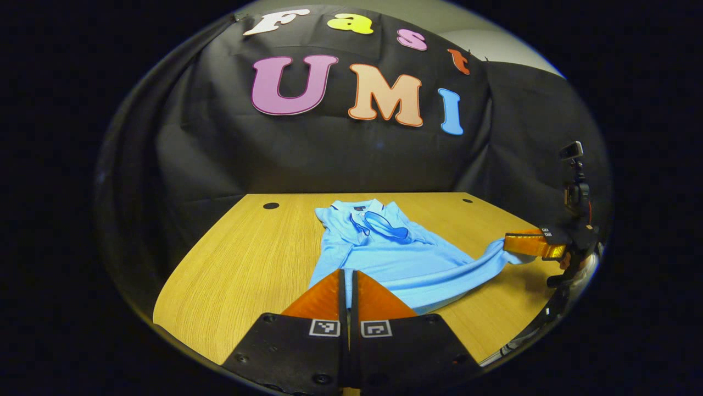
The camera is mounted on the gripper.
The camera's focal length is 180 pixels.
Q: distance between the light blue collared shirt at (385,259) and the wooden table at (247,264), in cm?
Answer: The distance is about 24.7 centimetres.
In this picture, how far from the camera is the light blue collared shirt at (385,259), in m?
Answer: Maybe 0.297 metres.
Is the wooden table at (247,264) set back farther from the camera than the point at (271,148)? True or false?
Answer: False.
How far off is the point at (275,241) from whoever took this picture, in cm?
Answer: 33.8 centimetres from the camera.
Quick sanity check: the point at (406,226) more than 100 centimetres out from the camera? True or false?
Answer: False.
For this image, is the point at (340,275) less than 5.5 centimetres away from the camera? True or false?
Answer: False.
